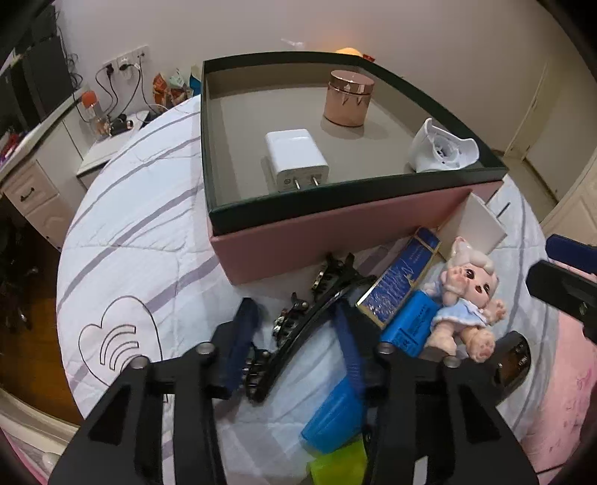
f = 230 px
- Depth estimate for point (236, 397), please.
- 0.092 meters.
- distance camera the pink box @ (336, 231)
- 0.112 meters.
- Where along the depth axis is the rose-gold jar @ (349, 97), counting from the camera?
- 0.187 meters.
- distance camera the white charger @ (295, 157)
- 0.151 meters.
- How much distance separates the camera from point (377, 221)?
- 0.118 meters.
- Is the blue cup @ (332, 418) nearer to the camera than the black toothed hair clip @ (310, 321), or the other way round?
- The blue cup.
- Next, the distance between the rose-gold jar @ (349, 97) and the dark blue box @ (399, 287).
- 0.183 meters.
